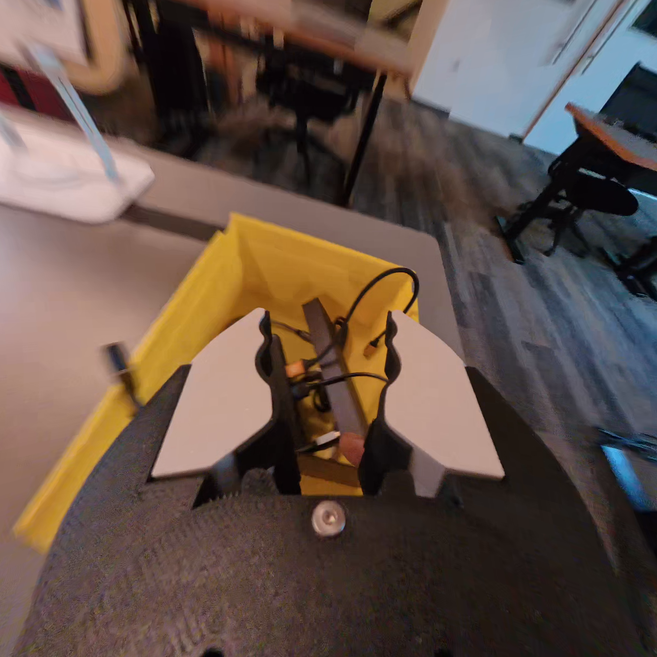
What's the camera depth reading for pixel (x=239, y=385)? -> Around 8 cm.
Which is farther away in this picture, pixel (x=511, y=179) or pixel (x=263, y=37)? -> Pixel (x=511, y=179) lies farther out.
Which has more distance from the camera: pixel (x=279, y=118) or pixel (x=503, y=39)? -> Pixel (x=503, y=39) is deeper.
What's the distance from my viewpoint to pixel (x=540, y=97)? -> I'd estimate 345 cm.
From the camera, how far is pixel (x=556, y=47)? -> It's about 311 cm away.
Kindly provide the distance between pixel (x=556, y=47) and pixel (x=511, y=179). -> 172 cm
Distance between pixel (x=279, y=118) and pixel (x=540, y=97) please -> Somewhere around 343 cm.
